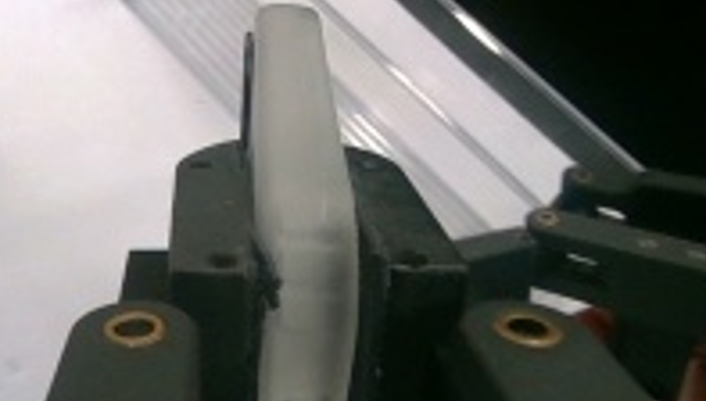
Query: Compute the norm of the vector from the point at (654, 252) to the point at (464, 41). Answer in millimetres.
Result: The distance is about 225mm.
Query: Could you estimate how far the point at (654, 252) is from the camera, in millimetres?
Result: The camera is 196mm from the point at (654, 252).
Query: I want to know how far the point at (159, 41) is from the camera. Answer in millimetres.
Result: I'd estimate 372mm.
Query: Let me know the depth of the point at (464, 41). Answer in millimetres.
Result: Roughly 402mm.
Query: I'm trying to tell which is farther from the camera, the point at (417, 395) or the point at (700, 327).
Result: Looks like the point at (700, 327).
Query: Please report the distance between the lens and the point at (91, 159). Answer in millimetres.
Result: 294mm, roughly.
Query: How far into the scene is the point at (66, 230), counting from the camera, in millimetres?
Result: That's 264mm.
